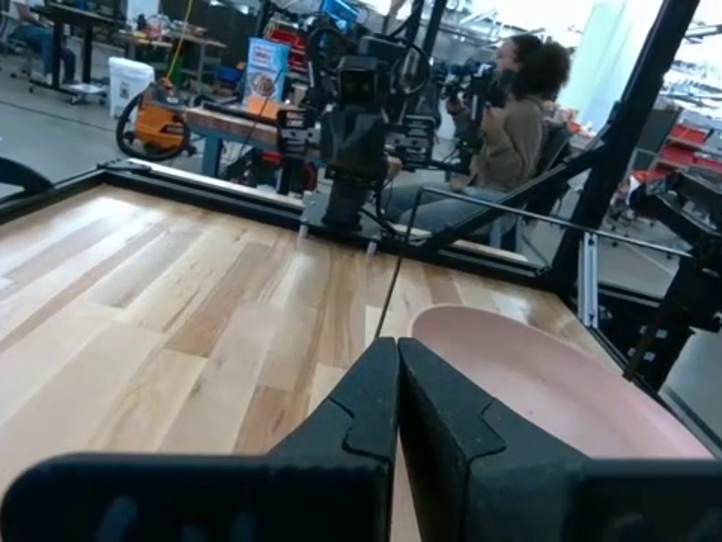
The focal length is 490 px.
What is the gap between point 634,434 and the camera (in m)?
0.315

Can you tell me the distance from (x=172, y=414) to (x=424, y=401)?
0.308 meters

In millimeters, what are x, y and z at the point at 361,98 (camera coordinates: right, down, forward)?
(1, -201, 568)

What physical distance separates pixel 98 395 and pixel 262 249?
34.6 cm

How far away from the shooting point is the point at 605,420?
0.332m

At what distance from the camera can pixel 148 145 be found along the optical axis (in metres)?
4.114

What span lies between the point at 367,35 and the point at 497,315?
1.407 feet

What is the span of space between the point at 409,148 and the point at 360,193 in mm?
166

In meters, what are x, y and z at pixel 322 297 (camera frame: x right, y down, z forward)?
(-0.045, 0.031, 0.569)

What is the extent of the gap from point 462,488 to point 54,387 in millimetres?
355

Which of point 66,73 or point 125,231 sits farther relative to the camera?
point 66,73

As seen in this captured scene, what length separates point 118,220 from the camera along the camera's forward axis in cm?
62.3

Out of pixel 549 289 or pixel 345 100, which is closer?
pixel 345 100

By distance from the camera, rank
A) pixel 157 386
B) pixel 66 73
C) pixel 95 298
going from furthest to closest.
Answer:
pixel 66 73, pixel 95 298, pixel 157 386

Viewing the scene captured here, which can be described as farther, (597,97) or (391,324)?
(597,97)

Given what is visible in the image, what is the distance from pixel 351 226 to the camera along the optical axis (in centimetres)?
76.0

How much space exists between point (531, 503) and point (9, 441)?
337 millimetres

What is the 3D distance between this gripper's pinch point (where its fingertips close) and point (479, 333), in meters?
0.269

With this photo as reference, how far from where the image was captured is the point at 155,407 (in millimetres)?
340

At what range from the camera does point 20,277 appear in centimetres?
44.4

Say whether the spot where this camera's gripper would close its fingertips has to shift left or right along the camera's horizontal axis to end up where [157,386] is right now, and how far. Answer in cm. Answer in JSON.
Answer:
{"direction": "left", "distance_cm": 16.1}

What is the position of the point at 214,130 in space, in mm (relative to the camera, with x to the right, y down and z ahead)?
(-521, -499, 1722)

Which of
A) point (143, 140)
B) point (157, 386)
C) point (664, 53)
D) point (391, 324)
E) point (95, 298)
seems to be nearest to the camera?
point (157, 386)

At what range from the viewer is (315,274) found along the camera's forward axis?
62.5cm

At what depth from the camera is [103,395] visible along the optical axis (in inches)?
13.22

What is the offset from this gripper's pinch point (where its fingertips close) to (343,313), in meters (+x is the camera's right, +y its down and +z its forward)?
(-0.028, 0.028, 0.433)

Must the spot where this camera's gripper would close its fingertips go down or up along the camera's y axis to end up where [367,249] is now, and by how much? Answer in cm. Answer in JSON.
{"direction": "up", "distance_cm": 5.4}
